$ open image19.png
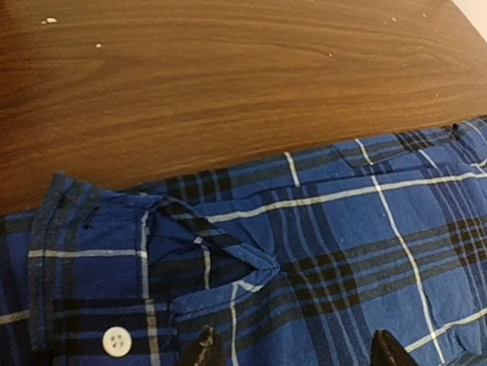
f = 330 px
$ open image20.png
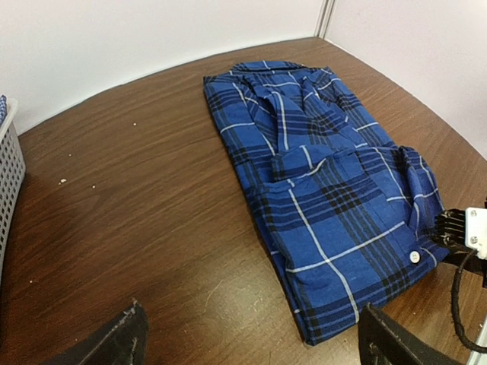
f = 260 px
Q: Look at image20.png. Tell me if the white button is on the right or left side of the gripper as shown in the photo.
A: right
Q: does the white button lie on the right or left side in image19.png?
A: left
